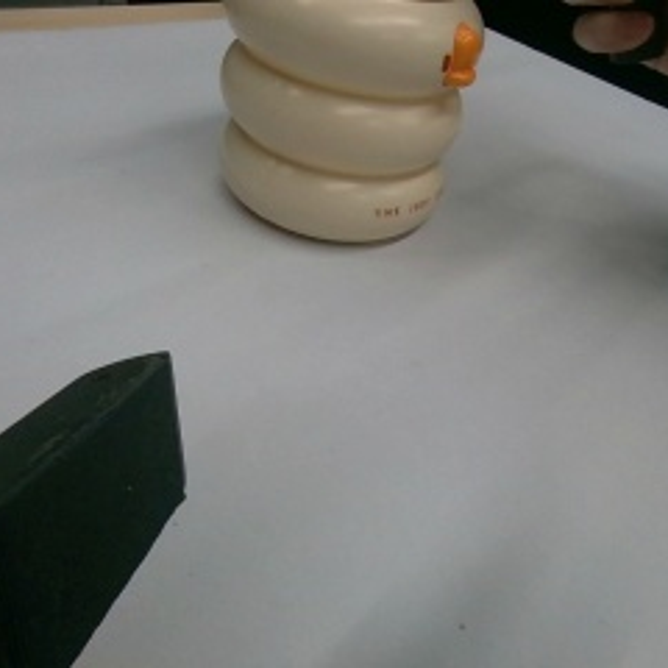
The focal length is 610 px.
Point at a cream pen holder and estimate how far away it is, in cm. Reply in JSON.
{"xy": [343, 73], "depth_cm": 21.3}
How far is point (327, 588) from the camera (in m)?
0.155
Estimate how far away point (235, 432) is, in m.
0.183
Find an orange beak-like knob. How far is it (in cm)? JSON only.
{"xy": [466, 37], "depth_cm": 22.0}
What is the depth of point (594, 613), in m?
0.168
